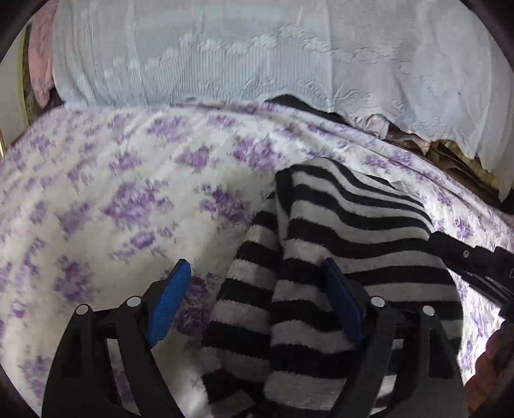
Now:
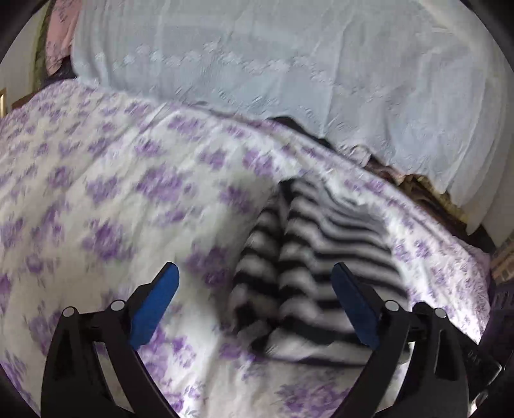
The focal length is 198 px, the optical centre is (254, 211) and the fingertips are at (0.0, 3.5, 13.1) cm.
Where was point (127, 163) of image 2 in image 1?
[100, 184]
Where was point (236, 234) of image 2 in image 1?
[224, 252]
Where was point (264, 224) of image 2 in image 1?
[258, 232]
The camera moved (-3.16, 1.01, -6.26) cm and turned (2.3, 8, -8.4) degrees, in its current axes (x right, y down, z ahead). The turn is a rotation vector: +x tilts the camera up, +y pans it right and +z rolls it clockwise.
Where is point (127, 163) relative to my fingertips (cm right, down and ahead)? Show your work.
In image 1: (100, 184)
Lens distortion: too large to triangulate
Depth ≈ 21.9 cm
Right of the camera ≈ -16.9 cm
Down from the camera ≈ -6.3 cm
From the fingertips = (right, down, depth) - fingertips = (-16.9, -6.3, 21.9) - (0.0, 3.5, 13.1) = (-16.9, -9.8, 8.8) cm
If I closed now, would that point be between the fingertips? no
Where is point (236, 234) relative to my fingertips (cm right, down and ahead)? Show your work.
In image 1: (224, 252)
Lens distortion: small
With the camera's turn undone = (224, 252) rotated by (-2.3, -8, 8.4) degrees = (188, 255)
Parallax in x = 188 - 236 = -48 px
Pixels from centre = 188 - 254 = -66 px
Depth = (focal length * move right - pixels from centre * move ahead) / parallax = (198 * (-3.16) - (-66) * (-6.26)) / (-48) = (-625.68 - 413.16) / (-48) = -1038.84 / (-48) = 21.6 cm
Right of the camera = (x - centre x) * depth / focal length = (236 - 254) * 21.6 / 198 = -2.0 cm
Down from the camera = (y - centre y) * depth / focal length = (234 - 211) * 21.6 / 198 = 2.5 cm
From the fingertips = (right, down, depth) - fingertips = (-2.0, 2.5, 21.6) - (0.0, 3.5, 13.1) = (-2.0, -1.0, 8.5) cm
If I closed now, would that point be between the fingertips? no
